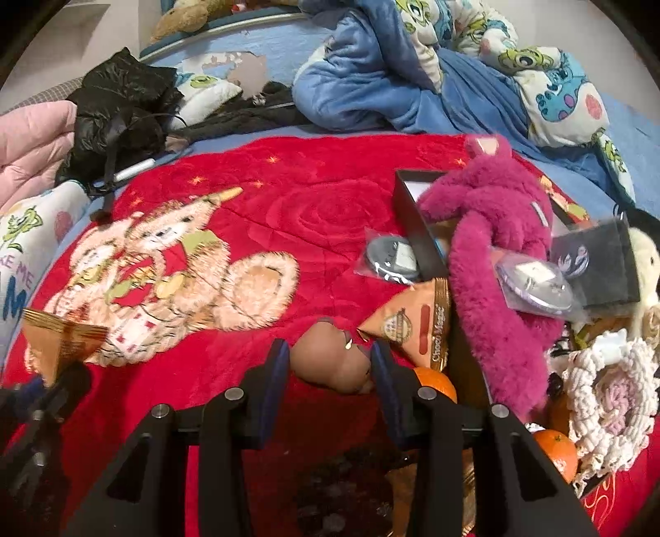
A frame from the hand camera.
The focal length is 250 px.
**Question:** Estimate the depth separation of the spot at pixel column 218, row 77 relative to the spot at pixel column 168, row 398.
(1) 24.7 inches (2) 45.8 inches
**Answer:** 1

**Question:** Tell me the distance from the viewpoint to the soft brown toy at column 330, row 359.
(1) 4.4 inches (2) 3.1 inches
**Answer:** 1

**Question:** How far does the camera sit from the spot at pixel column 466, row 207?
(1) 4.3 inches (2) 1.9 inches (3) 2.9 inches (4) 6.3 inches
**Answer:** 4

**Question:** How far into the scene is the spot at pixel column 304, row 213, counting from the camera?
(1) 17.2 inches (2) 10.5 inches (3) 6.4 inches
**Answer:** 2

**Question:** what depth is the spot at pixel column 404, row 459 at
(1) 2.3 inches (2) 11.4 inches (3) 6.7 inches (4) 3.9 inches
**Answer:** 4

